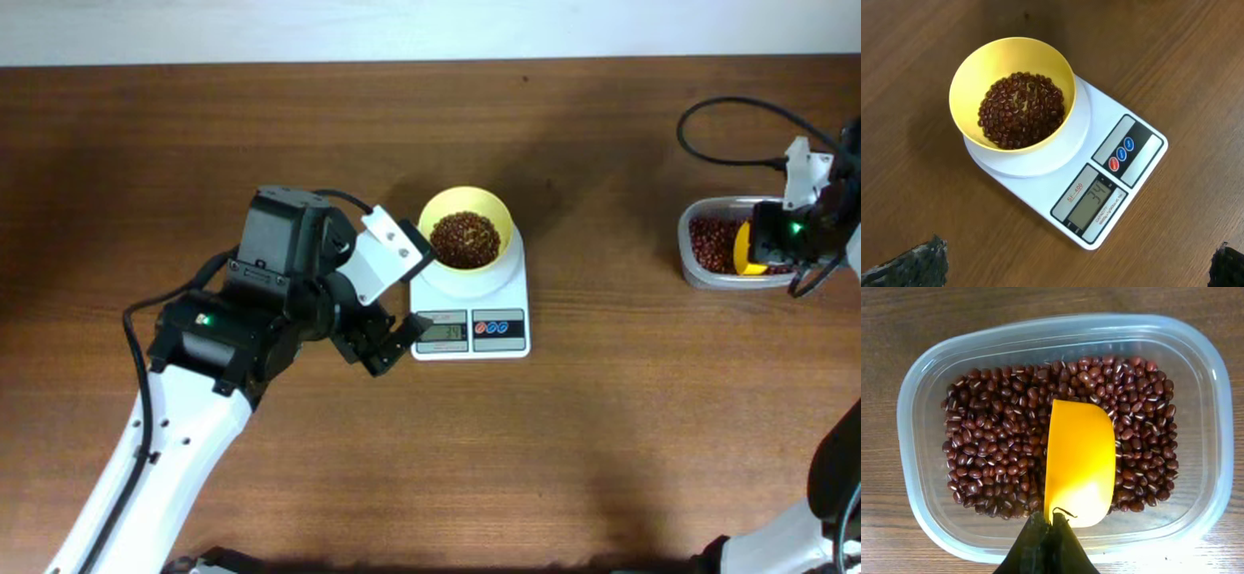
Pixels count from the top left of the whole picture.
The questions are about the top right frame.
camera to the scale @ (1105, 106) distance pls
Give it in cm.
The camera is 33.1 cm from the scale @ (1105, 106).
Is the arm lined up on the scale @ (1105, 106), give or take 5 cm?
yes
